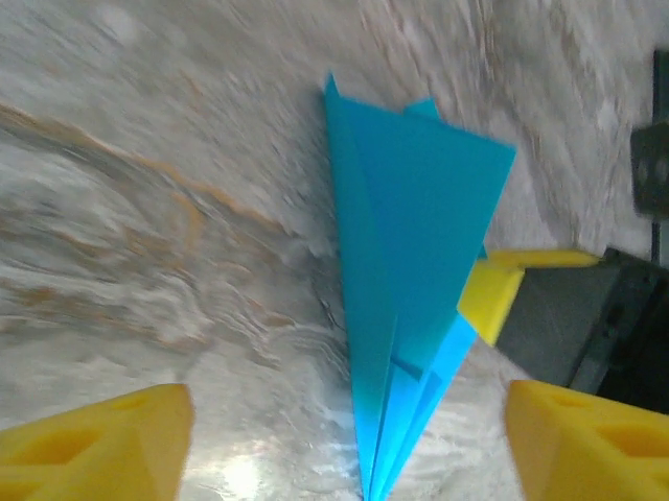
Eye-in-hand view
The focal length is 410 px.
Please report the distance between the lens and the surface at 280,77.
around 6.3 inches

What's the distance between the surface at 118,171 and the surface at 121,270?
around 1.2 inches

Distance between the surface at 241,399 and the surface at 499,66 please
around 9.6 inches

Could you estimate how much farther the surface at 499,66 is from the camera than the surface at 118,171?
around 5.1 inches

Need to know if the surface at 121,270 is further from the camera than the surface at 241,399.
no

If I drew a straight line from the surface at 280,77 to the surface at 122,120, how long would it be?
around 2.4 inches

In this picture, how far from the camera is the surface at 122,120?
around 5.0 inches

